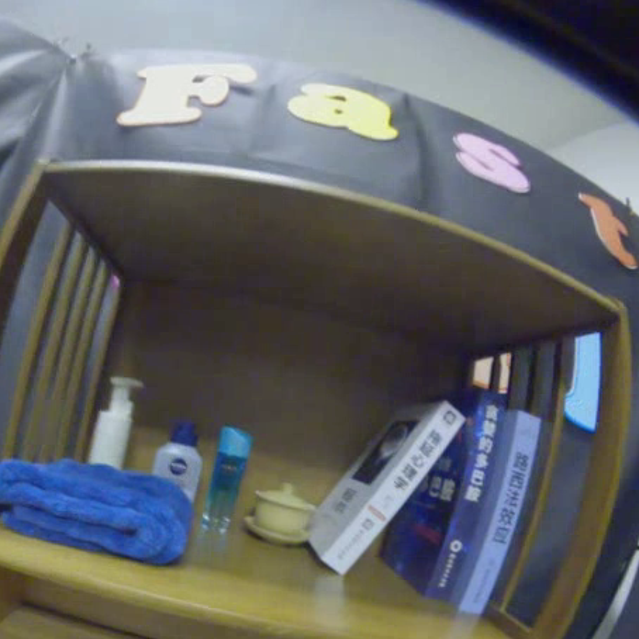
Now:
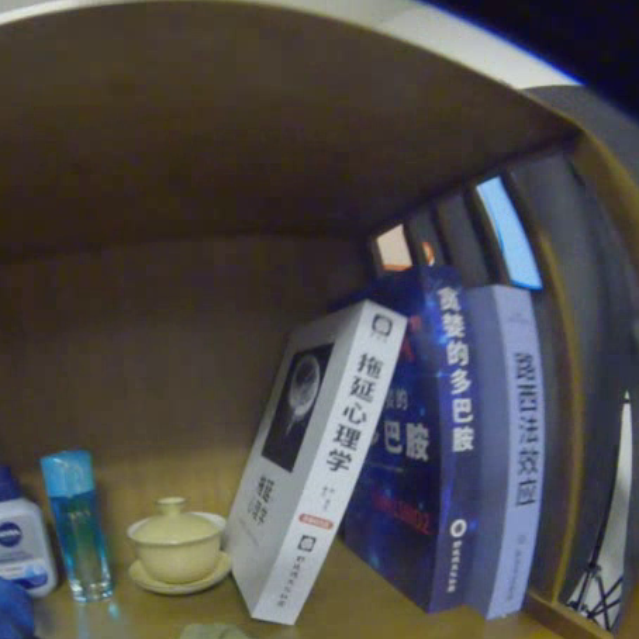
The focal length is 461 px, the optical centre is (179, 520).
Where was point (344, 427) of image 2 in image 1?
[409, 466]
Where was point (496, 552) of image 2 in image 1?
[473, 567]
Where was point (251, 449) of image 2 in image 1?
[346, 471]
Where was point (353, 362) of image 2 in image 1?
[426, 433]
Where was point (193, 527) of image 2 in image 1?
[299, 502]
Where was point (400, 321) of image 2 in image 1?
[460, 418]
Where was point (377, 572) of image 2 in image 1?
[398, 573]
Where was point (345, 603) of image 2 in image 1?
[370, 576]
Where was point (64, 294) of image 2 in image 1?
[267, 332]
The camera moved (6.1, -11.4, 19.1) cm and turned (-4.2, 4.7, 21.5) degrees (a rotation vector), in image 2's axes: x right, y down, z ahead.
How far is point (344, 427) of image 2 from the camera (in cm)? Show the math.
Match in image 1: (409, 466)
Lens distortion: too large to triangulate
Depth ≈ 27.0 cm
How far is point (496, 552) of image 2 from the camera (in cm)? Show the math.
Match in image 1: (473, 567)
Lens distortion: too large to triangulate
Depth ≈ 25.3 cm
